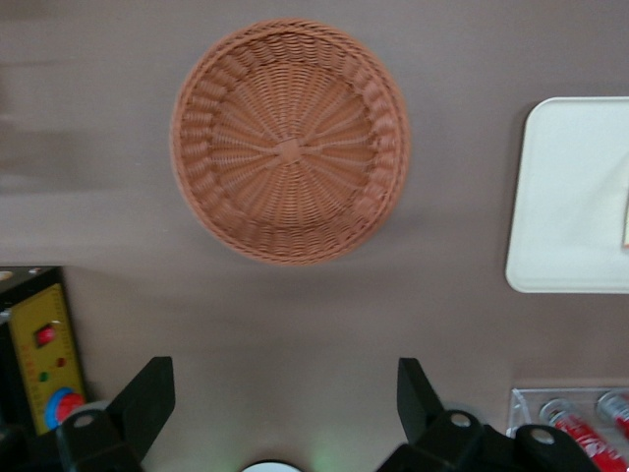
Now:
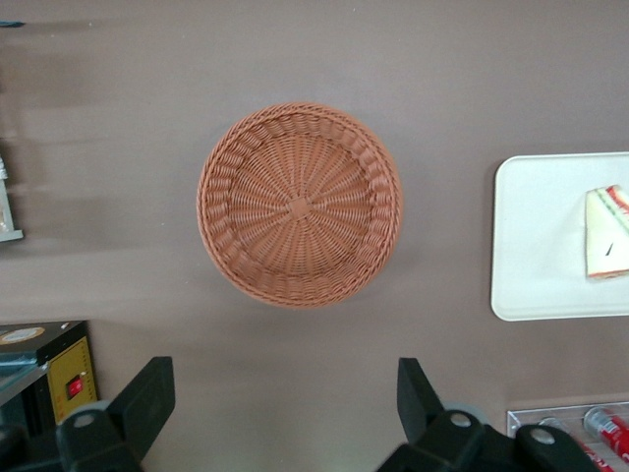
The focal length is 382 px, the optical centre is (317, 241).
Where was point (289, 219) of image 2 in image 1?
[278, 164]
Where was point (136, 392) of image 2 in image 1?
on the gripper
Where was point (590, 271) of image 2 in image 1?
[626, 241]
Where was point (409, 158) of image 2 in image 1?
[422, 96]
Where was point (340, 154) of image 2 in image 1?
[340, 88]
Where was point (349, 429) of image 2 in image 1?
[338, 395]
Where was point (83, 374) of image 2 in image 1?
[55, 322]
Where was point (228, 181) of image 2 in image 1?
[208, 116]
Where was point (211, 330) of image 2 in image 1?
[192, 284]
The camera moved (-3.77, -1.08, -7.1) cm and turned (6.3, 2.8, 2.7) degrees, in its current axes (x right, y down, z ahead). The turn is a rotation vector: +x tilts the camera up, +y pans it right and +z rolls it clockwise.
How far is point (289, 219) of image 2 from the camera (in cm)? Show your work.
In image 1: (278, 164)
Lens distortion: small
Corrected for the turn = (278, 164) rotated by (-6.3, -2.8, -2.7) degrees = (257, 209)
Shift in x = 257 - 289 = -32 px
Pixels from centre = 257 - 317 = -60 px
Depth = (focal length × move right - pixels from centre × move ahead) / shift = (382 × (-3.77) - (-60) × (-7.1)) / (-32) = (-1440.14 - 426) / (-32) = -1866.14 / (-32) = 58.3 cm
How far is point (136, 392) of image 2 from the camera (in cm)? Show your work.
In image 1: it moves with the camera, so can't triangulate
Depth ≈ 12.0 cm
